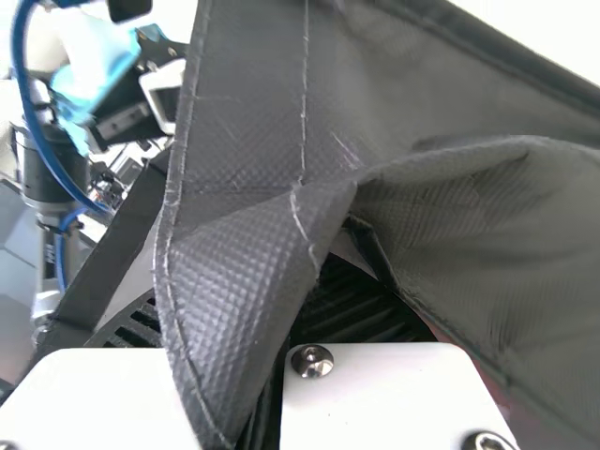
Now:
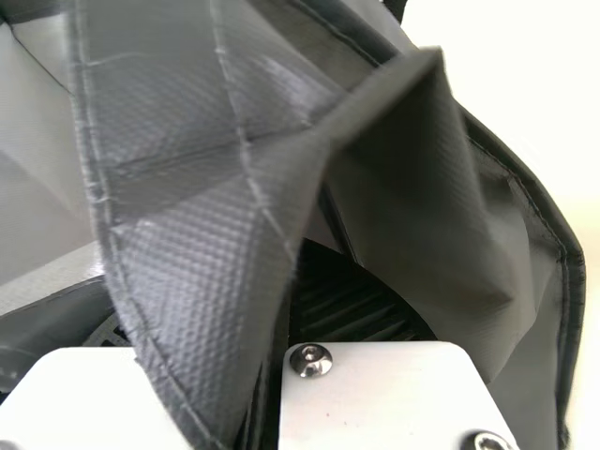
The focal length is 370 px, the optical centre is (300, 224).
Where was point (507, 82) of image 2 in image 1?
out of view
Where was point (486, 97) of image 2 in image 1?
out of view
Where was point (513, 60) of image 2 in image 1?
out of view
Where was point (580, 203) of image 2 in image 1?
out of view
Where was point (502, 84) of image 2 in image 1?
out of view
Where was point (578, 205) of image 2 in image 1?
out of view
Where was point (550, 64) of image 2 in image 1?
out of view
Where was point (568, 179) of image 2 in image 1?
out of view
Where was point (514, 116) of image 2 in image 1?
out of view
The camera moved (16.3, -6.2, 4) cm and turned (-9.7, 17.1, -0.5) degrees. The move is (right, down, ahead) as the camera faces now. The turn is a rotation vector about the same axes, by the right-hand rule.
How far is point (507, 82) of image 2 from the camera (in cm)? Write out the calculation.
Same point in image 1: out of view, so can't triangulate
Estimated depth ≈ 40.0 cm
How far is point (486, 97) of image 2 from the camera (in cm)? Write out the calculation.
Same point in image 1: out of view, so can't triangulate
Estimated depth ≈ 43.8 cm
